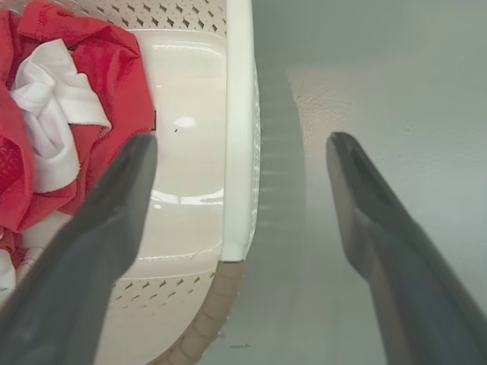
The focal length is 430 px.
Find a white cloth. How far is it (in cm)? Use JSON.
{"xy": [51, 91], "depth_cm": 25.8}
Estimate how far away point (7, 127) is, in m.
0.235
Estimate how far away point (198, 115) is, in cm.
29.5
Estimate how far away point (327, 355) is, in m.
0.274
